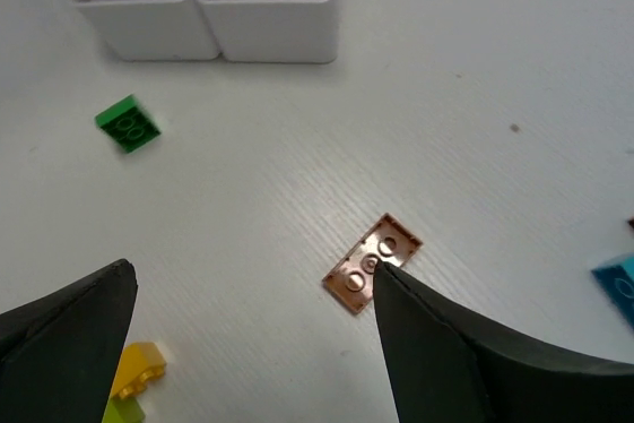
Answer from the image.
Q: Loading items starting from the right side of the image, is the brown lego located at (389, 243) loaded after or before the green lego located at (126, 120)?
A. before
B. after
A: A. before
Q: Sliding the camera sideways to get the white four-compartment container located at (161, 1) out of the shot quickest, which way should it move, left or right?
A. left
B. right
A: B. right
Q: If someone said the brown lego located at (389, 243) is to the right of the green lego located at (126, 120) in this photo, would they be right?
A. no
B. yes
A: B. yes
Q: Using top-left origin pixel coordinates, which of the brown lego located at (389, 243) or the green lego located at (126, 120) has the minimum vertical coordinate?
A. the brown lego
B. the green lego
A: B. the green lego
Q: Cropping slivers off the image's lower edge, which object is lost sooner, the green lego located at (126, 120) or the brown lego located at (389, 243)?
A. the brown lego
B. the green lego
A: A. the brown lego
